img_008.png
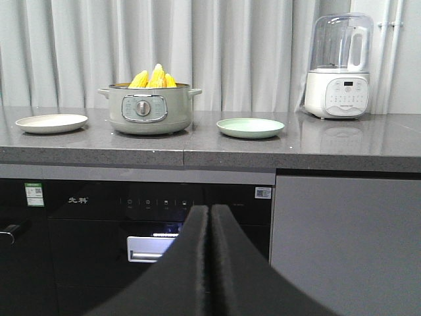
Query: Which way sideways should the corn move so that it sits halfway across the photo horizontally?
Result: right
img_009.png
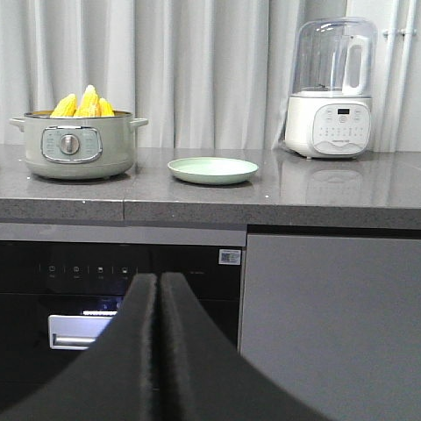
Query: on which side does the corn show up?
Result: left
